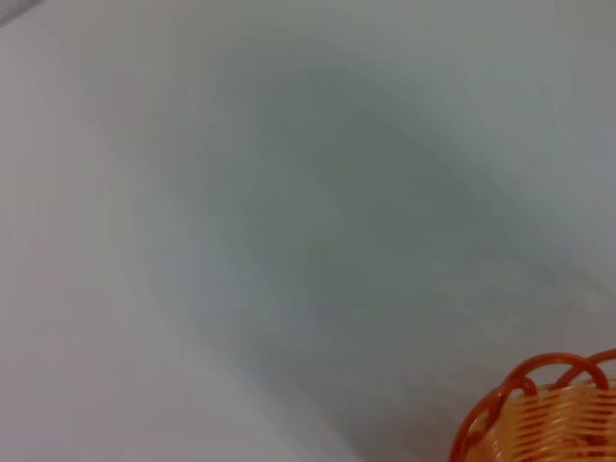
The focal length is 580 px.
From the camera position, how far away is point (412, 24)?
0.305 meters

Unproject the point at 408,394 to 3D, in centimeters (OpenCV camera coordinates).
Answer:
(4.2, 6.3, 23.0)

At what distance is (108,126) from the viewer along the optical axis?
0.878 feet

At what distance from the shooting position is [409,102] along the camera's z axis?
0.285 meters

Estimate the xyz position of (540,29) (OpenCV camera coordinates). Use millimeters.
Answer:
(125, -107, 310)

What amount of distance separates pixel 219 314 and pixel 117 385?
0.151ft

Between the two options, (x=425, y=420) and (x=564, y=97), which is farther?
(x=564, y=97)

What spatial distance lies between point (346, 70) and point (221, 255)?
114 millimetres

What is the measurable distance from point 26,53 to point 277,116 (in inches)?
4.85

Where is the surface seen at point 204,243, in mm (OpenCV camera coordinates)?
(-41, 4, 248)

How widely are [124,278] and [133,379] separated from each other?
0.041m

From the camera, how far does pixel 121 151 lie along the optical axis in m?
0.263

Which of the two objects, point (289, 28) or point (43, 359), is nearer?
point (43, 359)

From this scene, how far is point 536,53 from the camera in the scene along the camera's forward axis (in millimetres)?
304

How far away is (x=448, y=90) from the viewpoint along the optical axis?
0.290 meters

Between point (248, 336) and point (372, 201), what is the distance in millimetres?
82

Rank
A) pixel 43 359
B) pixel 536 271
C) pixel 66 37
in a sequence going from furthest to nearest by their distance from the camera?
1. pixel 66 37
2. pixel 536 271
3. pixel 43 359

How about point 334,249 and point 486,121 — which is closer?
point 334,249

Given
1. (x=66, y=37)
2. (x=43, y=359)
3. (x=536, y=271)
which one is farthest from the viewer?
(x=66, y=37)

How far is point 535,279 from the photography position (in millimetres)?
254

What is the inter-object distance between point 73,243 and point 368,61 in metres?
0.164

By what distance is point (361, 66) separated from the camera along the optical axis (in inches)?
11.49

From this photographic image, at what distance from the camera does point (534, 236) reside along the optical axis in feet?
0.860
